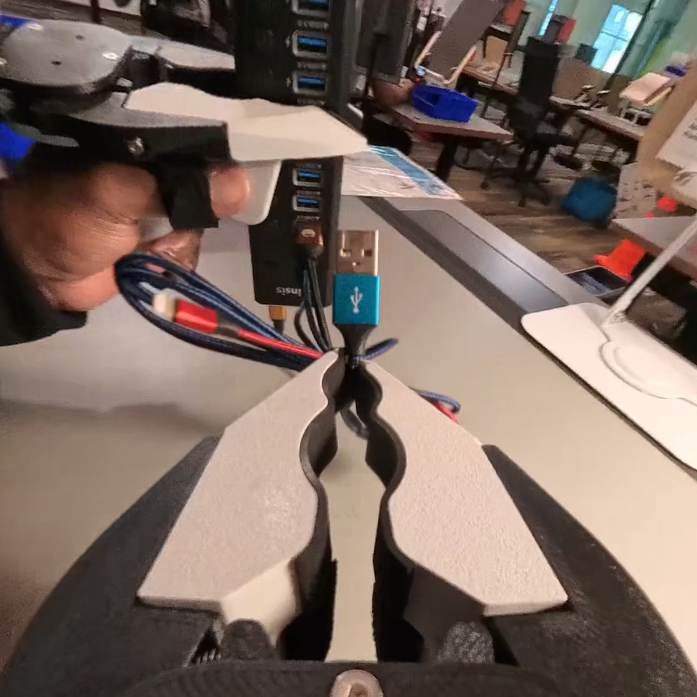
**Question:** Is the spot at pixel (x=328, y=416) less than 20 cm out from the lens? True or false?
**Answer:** true

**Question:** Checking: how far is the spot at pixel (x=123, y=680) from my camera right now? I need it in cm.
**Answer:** Roughly 5.1 cm.

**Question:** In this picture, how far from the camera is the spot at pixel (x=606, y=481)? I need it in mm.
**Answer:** Close to 314 mm.

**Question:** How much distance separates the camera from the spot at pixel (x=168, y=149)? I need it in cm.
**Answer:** It's 19.2 cm away.

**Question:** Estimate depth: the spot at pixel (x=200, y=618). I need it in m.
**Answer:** About 0.059 m.

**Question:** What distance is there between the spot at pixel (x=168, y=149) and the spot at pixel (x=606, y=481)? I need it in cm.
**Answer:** They're about 34.5 cm apart.

